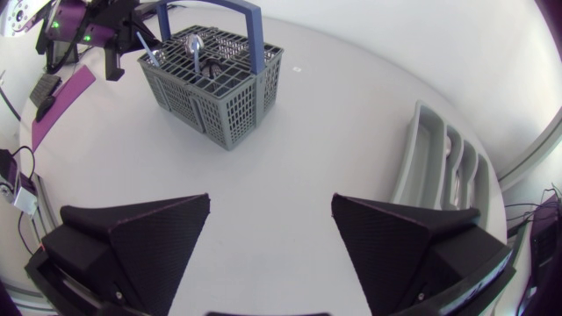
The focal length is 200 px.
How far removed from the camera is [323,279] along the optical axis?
220 millimetres

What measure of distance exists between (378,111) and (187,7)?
949mm

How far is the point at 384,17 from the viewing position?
446mm

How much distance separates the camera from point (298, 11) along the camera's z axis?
580 millimetres

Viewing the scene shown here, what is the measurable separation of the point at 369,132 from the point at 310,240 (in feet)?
0.782

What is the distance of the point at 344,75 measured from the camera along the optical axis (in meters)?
0.457

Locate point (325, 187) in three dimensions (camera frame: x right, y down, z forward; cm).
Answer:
(8.0, 6.0, 29.4)

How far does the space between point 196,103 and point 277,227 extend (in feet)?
0.676

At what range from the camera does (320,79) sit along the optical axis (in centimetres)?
43.6

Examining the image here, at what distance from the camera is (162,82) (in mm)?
265

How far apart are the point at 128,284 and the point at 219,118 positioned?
0.227 metres

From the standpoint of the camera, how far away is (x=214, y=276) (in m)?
0.214

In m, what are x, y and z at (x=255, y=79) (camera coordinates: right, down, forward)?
(-0.023, -0.087, 0.242)

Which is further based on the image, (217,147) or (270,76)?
(217,147)

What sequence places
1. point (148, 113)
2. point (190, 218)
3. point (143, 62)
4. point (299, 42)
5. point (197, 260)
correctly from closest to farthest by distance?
point (190, 218) → point (197, 260) → point (143, 62) → point (148, 113) → point (299, 42)

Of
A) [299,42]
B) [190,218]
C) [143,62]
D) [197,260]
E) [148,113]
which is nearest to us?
[190,218]

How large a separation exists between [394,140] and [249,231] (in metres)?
0.325

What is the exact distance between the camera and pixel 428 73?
1.604ft

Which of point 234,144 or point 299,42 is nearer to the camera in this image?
point 234,144

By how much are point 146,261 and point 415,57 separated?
746mm

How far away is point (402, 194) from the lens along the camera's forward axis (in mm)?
291

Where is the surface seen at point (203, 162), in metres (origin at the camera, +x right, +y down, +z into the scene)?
(-0.111, 0.024, 0.303)

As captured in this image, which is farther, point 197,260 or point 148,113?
point 148,113
